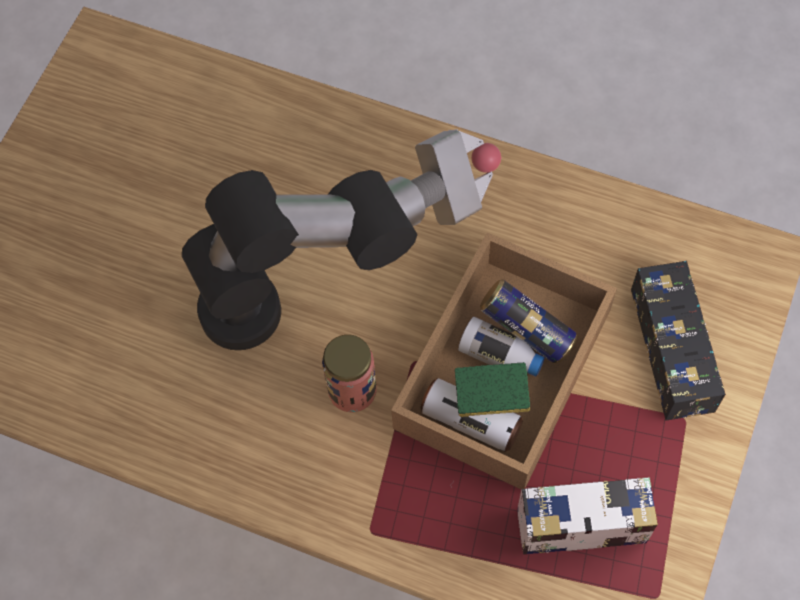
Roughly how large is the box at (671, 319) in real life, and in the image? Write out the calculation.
True size ≈ 21.5 cm
Edges: (657, 265), (697, 415)
Apparent size = sqrt((697 - 657)^2 + (415 - 265)^2) = 155 px
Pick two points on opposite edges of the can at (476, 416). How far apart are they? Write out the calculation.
True size ≈ 13.5 cm
Edges: (425, 393), (516, 435)
Apparent size = sqrt((516 - 425)^2 + (435 - 393)^2) = 100 px
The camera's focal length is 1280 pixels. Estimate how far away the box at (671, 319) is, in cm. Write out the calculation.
Depth = focal length * true size / apparent size = 1280 * 21.5 / 155 = 177.5 cm
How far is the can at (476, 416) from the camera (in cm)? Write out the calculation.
Depth = focal length * true size / apparent size = 1280 * 13.5 / 100 = 172.8 cm
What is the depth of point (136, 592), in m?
2.41
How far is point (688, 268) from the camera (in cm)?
179.7
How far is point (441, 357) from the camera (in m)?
1.82
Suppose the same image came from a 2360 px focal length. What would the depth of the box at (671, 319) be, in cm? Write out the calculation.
Depth = focal length * true size / apparent size = 2360 * 21.5 / 155 = 327.4 cm
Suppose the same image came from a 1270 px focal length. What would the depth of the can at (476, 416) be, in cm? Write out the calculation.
Depth = focal length * true size / apparent size = 1270 * 13.5 / 100 = 171.4 cm
